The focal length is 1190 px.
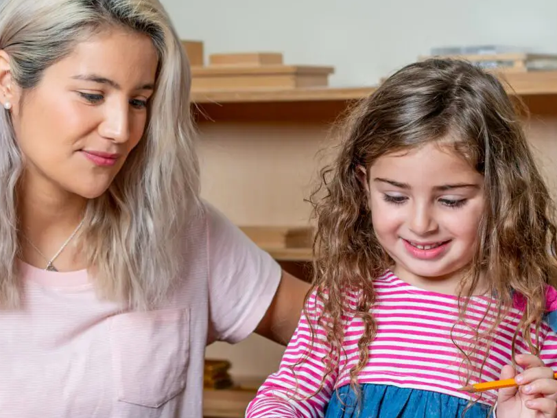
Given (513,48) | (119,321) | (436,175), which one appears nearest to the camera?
(436,175)

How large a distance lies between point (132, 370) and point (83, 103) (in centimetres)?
41

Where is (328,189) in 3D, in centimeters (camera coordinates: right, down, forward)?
(7, -3, 169)

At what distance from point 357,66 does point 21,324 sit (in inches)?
57.4

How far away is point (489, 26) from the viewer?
279 cm

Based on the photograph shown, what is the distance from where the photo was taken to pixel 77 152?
1.61 meters

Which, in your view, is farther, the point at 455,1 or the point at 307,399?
the point at 455,1

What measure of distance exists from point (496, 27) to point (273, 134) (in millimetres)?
638

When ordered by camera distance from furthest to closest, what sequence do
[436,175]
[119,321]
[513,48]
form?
1. [513,48]
2. [119,321]
3. [436,175]

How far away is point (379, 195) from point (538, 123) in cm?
132

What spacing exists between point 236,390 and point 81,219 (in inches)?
47.0

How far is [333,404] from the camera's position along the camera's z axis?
155 cm

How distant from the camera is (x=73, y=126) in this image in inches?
62.9

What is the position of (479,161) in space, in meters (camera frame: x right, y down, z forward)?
(0.25, -0.06, 1.49)

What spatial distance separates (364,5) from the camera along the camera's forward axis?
9.59 ft

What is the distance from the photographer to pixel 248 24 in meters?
3.04

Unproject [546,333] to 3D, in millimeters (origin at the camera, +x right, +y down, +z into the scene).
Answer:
(340, 158, 1508)

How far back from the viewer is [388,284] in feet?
5.23

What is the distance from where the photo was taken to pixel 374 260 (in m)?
1.62

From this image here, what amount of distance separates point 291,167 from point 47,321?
4.69 ft

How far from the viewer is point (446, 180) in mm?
1468

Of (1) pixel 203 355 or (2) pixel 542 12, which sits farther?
(2) pixel 542 12

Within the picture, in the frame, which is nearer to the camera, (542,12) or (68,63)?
(68,63)
